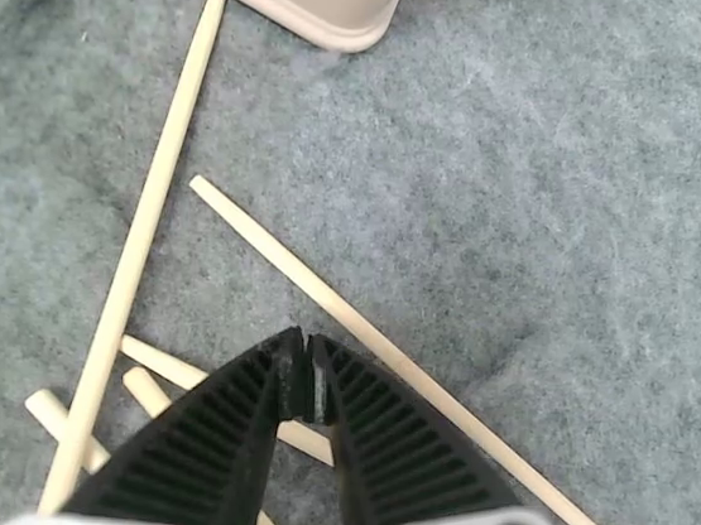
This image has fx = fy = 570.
<question>What is the distance between the camera and the spot at pixel <126, 270>? Give it in inches. Roughly is fine.</question>
<answer>5 in</answer>
<question>Of the spot at pixel <466, 218> and the spot at pixel <90, 41>, is the latter farther from the camera?</question>
<answer>No</answer>
<question>How far from the camera would you say the spot at pixel <197, 327> is? Give it in inches. Roughly is fine.</question>
<answer>6 in</answer>
